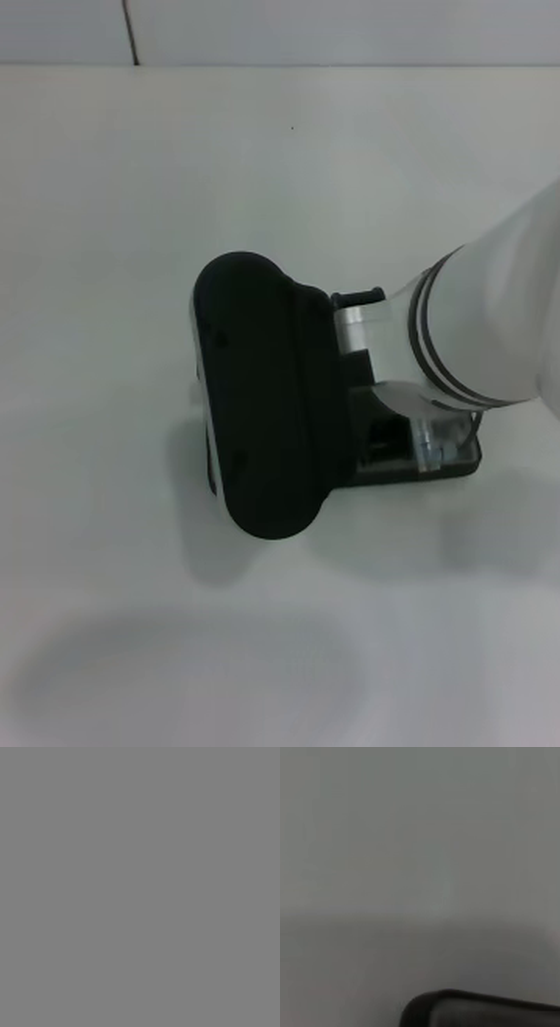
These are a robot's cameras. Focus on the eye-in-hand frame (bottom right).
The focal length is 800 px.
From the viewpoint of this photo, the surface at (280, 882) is 22 cm away.
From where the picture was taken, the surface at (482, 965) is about 24 cm away.
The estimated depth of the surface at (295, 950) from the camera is 21 cm.
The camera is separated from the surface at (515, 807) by 26 cm.
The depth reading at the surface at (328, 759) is 23 cm.
